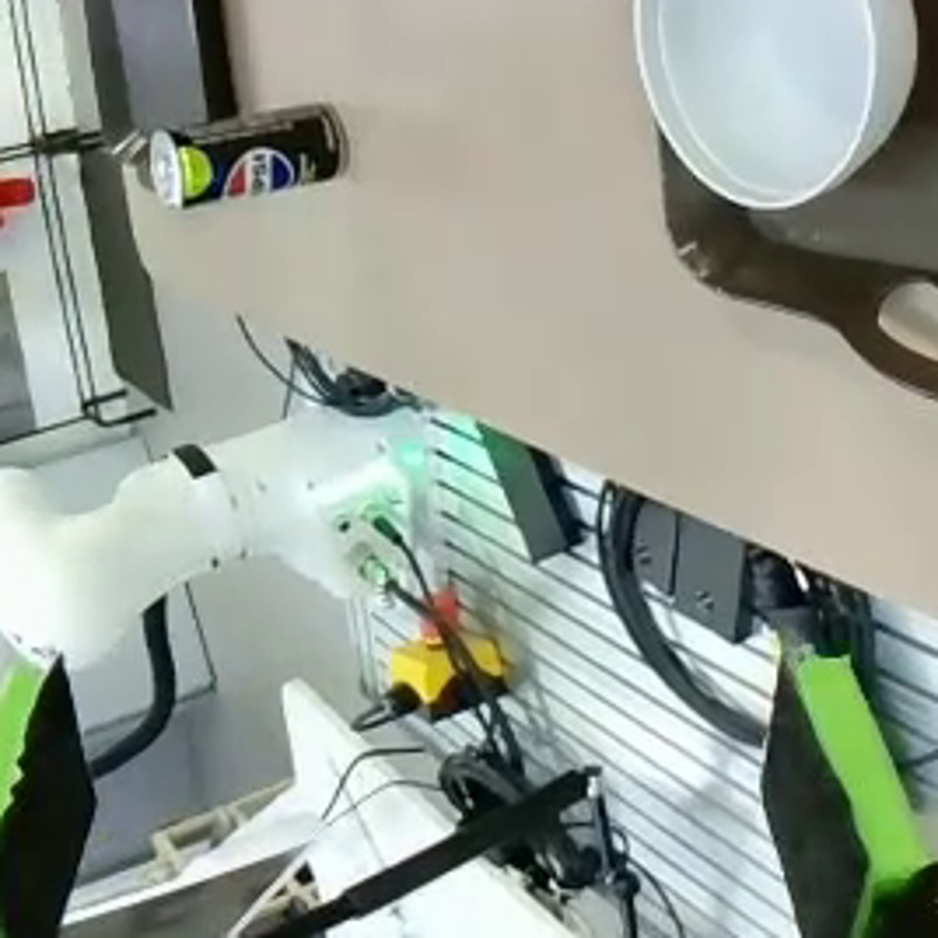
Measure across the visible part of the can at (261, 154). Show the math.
Actual span ~ 12.5 cm
Endpoints: (148, 174), (342, 141)
Span in pixels = sqrt((342 - 148)**2 + (174 - 141)**2) = 197 px
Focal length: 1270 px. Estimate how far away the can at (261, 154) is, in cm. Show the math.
Depth = focal length * actual span / span in pixels = 1270 * 12.5 / 197 = 80.6 cm
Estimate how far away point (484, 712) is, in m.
1.100
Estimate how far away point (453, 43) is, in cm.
66.5
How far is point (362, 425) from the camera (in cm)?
116.0
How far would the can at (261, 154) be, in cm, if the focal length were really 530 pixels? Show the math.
Depth = focal length * actual span / span in pixels = 530 * 12.5 / 197 = 33.6 cm
